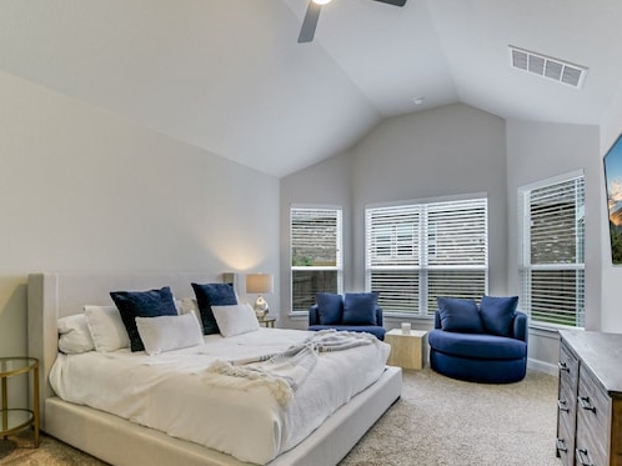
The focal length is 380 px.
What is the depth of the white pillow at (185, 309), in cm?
383.8
